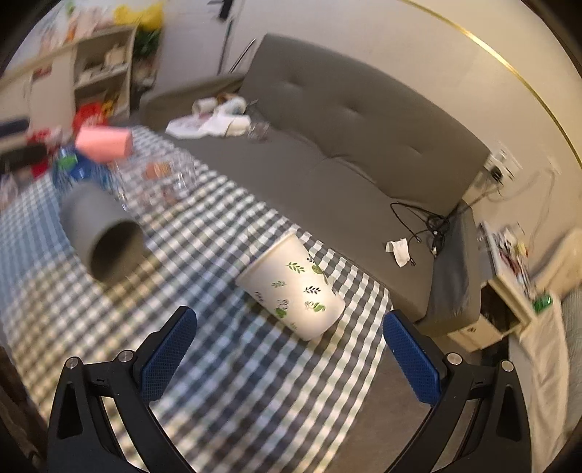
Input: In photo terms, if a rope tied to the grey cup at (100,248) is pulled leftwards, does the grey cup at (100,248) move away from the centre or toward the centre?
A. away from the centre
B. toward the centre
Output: A. away from the centre
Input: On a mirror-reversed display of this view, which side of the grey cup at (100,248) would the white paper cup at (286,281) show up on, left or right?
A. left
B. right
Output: A. left
